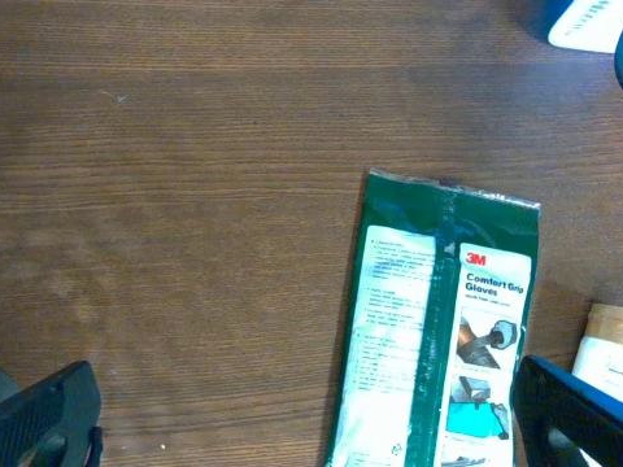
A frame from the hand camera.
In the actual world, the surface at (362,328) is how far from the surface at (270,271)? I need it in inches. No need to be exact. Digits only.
3

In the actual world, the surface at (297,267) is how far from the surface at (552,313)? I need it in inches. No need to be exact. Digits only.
8

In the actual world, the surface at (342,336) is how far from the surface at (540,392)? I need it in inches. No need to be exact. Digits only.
9

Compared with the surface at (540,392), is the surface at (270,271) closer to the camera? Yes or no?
No

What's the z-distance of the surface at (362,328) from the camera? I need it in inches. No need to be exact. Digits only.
12

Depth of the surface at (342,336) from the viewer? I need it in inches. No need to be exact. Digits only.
12

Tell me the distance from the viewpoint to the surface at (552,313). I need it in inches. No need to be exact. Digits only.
13

